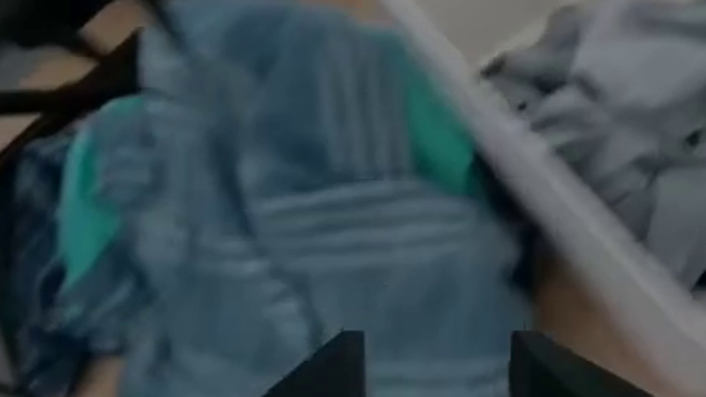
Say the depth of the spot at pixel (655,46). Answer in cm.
40.5 centimeters.
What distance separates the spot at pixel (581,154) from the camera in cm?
39.4 centimeters.
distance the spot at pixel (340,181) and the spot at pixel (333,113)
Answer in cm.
4.5 centimeters.
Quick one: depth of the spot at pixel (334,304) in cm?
40.3 centimeters.
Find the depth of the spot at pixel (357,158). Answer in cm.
41.2 centimeters.
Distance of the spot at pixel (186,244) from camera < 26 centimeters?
Nope.
